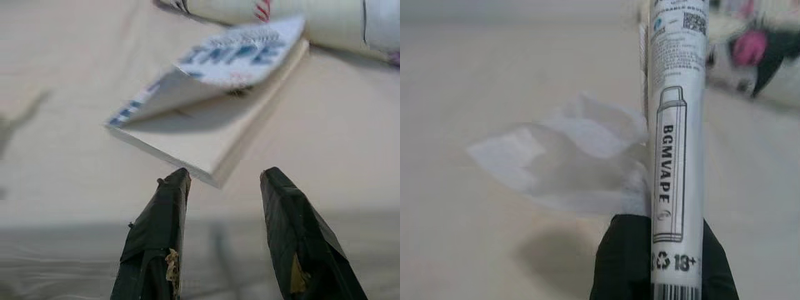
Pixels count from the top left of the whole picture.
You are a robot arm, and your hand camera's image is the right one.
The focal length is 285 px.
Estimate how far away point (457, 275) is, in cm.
19.2
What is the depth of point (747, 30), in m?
0.361
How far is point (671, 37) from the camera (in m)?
0.092
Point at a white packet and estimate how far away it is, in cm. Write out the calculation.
Location: (677, 114)
Edge pixels: (651, 155), (701, 155)
Span in the image = 701 - 651 = 50 px
Physical span ≈ 1.3 cm
Depth = focal length · physical span / span in the image = 285 · 1.3 / 50 = 7.4 cm
